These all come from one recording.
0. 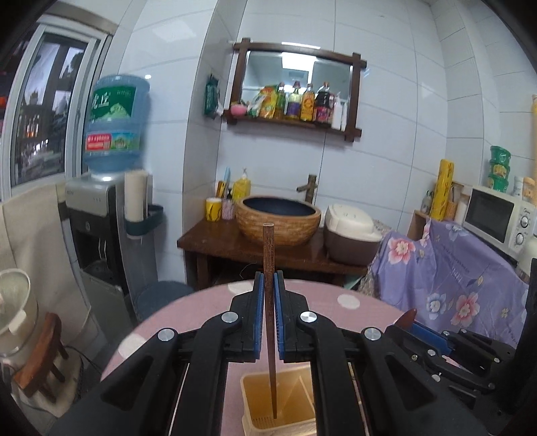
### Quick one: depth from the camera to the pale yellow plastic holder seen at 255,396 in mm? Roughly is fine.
Looks like 179 mm.

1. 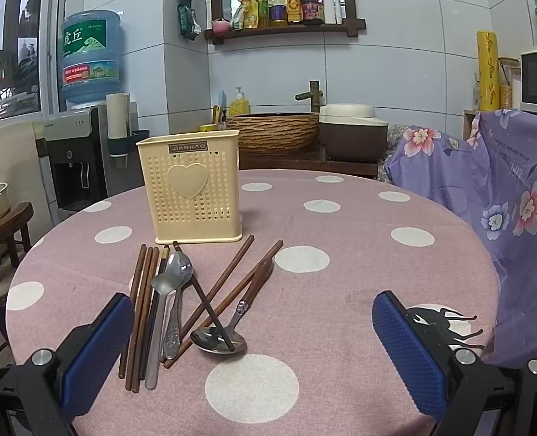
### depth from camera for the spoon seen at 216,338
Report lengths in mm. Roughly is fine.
Close to 235 mm.

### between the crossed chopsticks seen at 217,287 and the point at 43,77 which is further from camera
The point at 43,77 sits farther back.

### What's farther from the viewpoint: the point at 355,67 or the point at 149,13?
My answer is the point at 355,67.

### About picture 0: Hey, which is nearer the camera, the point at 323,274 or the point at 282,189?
The point at 323,274, it seems.

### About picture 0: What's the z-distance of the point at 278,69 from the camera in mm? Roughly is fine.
About 936 mm.

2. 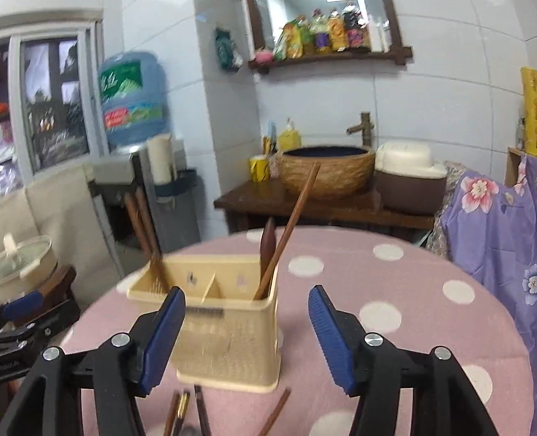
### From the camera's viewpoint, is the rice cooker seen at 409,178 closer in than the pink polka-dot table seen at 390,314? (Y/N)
N

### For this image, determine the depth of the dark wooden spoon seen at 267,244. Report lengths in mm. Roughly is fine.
Its depth is about 235 mm.

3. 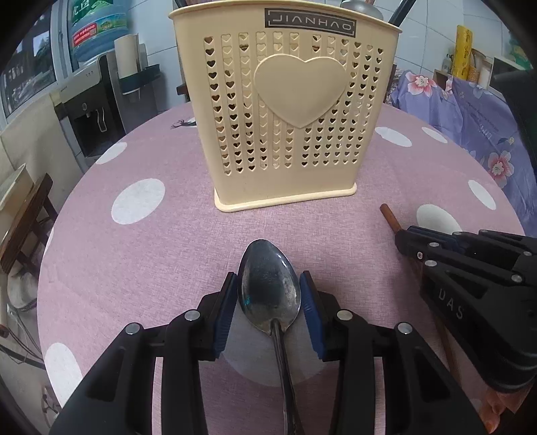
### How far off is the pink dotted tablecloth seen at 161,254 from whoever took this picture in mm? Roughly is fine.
Depth: 145 mm.

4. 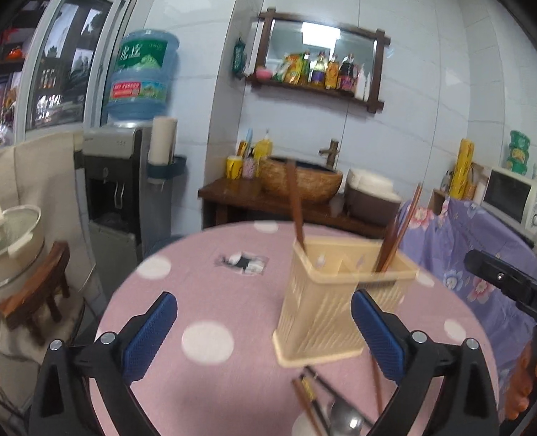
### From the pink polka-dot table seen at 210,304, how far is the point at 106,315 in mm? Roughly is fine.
My estimate is 171 mm.

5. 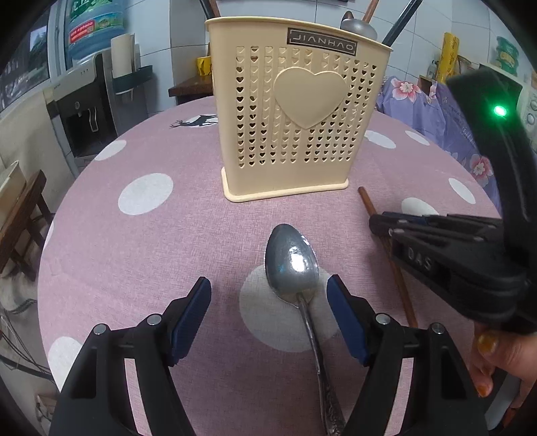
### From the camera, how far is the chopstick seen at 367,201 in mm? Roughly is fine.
That's 195 mm.

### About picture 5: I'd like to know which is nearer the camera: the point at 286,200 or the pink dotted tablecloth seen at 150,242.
The nearer one is the pink dotted tablecloth seen at 150,242.

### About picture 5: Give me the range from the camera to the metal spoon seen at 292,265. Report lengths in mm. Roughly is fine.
124 mm.

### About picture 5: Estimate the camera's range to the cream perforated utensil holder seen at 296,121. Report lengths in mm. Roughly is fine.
139 mm.

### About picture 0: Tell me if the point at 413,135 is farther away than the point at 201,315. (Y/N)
Y

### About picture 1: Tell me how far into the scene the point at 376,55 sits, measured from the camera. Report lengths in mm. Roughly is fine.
Close to 1159 mm.

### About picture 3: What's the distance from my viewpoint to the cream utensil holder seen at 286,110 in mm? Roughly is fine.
Approximately 111 mm.

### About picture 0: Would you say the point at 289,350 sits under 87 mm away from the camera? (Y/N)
Y

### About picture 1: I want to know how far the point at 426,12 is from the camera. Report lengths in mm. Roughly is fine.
The point at 426,12 sits about 1001 mm away.

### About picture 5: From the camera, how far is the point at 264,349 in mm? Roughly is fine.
I'd estimate 108 mm.

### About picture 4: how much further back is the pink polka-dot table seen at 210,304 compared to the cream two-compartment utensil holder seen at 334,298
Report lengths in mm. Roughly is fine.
Looks like 131 mm.

